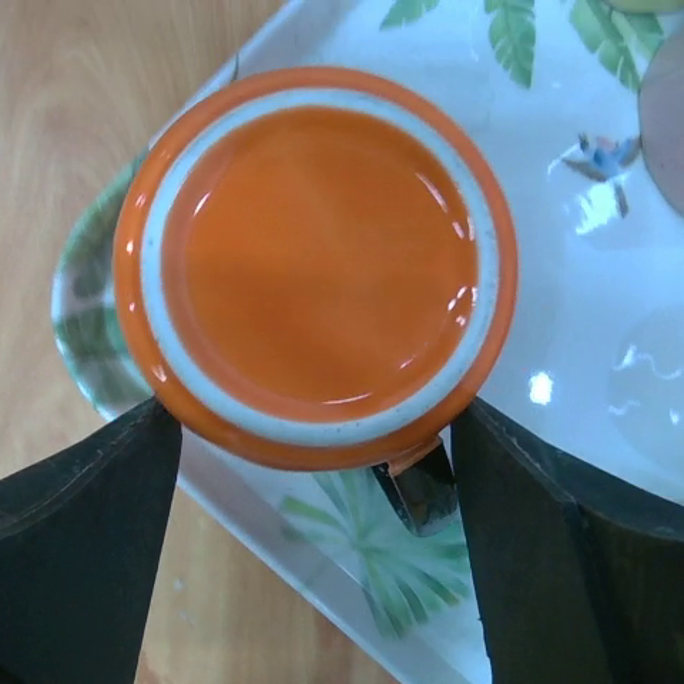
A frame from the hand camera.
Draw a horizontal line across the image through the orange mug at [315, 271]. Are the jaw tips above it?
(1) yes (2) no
2
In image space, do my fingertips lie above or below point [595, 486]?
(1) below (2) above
2
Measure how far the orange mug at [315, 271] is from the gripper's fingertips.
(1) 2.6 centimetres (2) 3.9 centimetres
2
